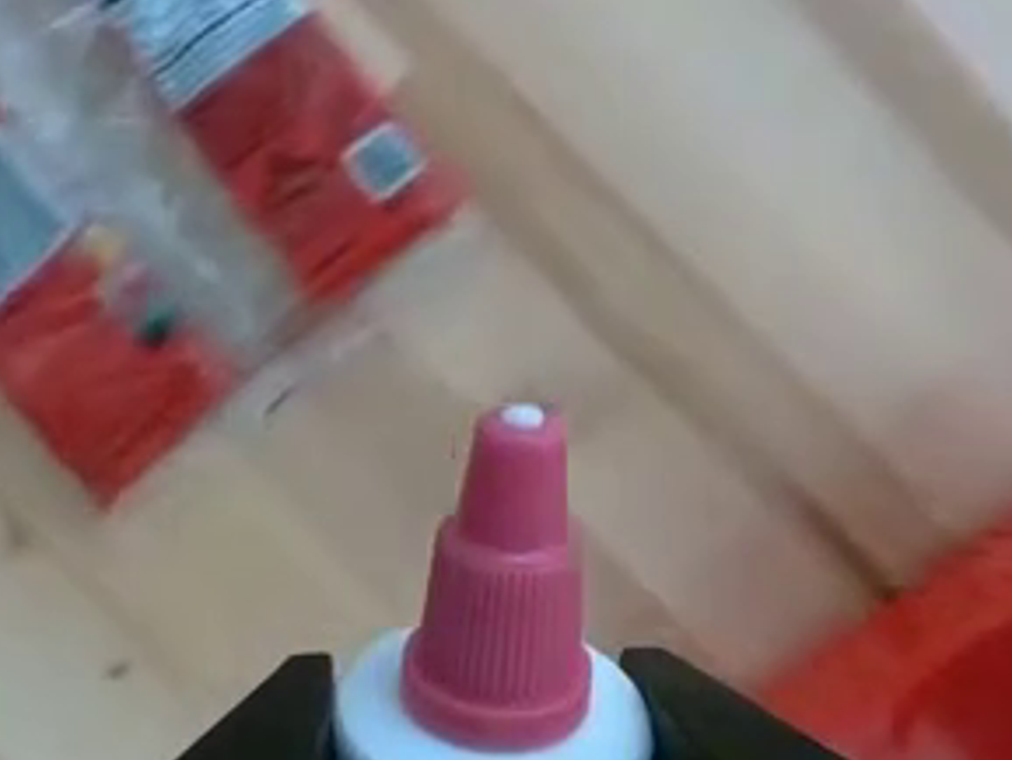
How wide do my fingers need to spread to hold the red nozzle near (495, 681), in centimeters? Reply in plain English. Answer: The red nozzle near (495, 681) measures 1.2 centimeters across.
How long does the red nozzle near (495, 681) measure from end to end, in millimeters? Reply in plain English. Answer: Lengthwise, the red nozzle near (495, 681) comes in at around 26 millimeters.
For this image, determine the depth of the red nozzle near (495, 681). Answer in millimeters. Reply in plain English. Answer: From the lens, the red nozzle near (495, 681) is about 90 millimeters away.
